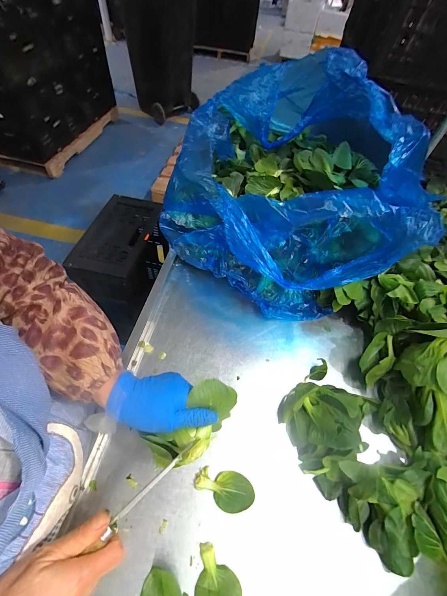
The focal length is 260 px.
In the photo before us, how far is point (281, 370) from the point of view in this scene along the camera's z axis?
463 mm

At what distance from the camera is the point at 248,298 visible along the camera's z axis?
1.774 feet

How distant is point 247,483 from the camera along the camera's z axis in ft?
1.20

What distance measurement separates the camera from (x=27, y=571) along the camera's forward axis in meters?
0.22

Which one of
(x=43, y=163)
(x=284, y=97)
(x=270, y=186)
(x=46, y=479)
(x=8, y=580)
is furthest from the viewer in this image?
(x=43, y=163)

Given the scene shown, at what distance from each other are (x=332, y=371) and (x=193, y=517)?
30.5 cm

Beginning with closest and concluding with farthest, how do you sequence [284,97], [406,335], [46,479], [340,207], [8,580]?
[8,580]
[46,479]
[340,207]
[406,335]
[284,97]

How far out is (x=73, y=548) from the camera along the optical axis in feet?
0.77

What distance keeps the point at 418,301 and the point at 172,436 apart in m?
0.44

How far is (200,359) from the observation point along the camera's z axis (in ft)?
1.49

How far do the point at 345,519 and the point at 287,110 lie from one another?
0.77 meters

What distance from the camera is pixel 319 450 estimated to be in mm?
376

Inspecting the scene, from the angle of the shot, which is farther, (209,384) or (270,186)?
(270,186)

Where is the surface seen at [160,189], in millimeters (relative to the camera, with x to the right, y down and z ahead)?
(-429, -738, 1741)

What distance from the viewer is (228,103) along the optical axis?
1.787 feet

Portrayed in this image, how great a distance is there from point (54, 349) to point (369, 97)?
628 millimetres

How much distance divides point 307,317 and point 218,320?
17.6 cm

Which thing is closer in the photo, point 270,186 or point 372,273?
point 372,273

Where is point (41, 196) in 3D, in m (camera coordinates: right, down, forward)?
(-1.265, -0.709, 1.751)

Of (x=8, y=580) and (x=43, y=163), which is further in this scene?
(x=43, y=163)

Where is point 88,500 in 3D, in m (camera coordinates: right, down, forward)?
(-0.173, 0.257, 0.336)

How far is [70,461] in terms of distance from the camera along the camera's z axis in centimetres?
28.5

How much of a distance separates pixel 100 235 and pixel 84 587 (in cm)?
89.8
